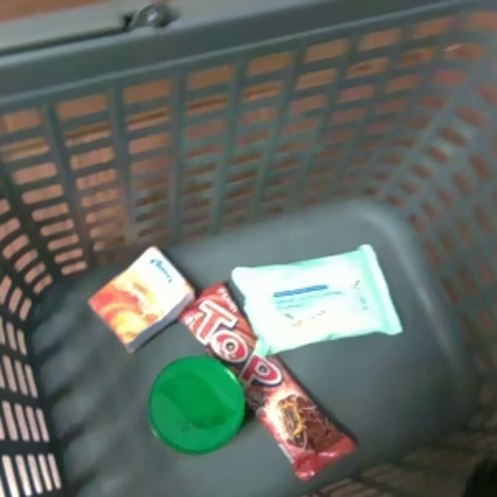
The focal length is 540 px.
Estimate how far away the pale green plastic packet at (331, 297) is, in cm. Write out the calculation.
Physical size: about 12.7 cm
Opposite edges: (247, 313), (386, 288)
Apparent size = sqrt((386 - 247)^2 + (313 - 288)^2) = 141 px
Distance from the camera = focal length * physical size / apparent size = 540 * 12.7 / 141 = 48.6 cm
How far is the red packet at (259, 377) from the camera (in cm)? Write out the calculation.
Physical size: about 16.9 cm
Opposite edges: (197, 300), (329, 463)
Apparent size = sqrt((329 - 197)^2 + (463 - 300)^2) = 210 px
Distance from the camera = focal length * physical size / apparent size = 540 * 16.9 / 210 = 43.5 cm
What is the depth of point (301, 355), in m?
0.459
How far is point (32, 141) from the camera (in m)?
0.287
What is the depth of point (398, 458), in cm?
42.2
